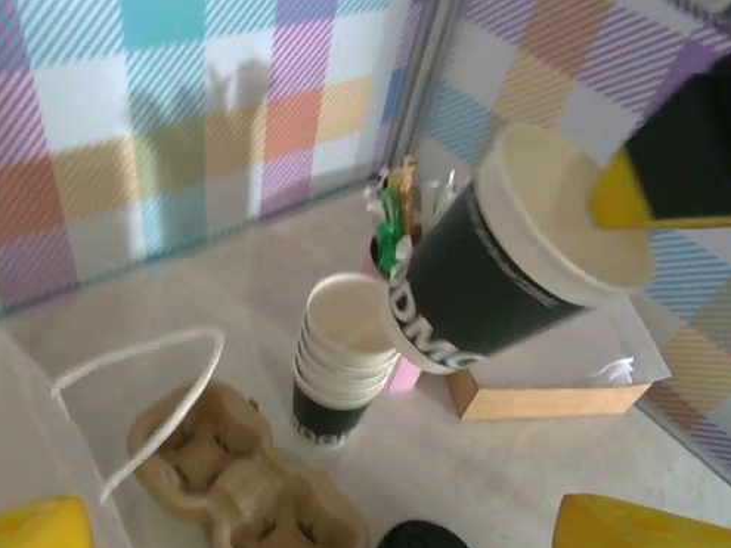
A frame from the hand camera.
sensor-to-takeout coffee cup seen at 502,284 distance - 25cm.
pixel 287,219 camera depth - 82cm.
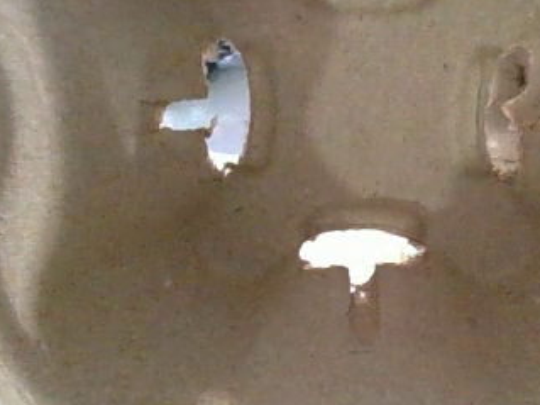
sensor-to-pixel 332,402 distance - 9cm.
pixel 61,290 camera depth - 9cm.
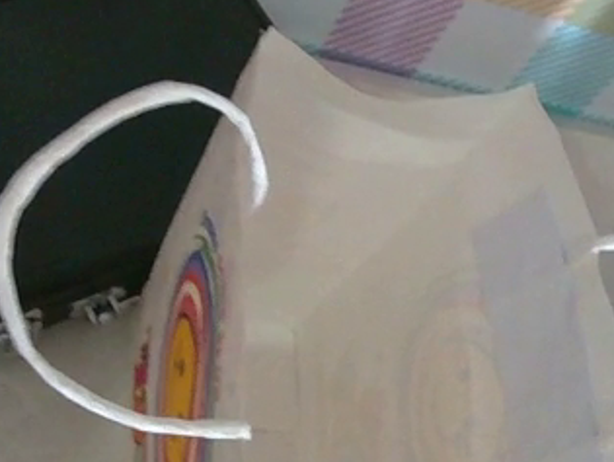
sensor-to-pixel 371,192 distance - 35cm.
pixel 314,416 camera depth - 47cm.
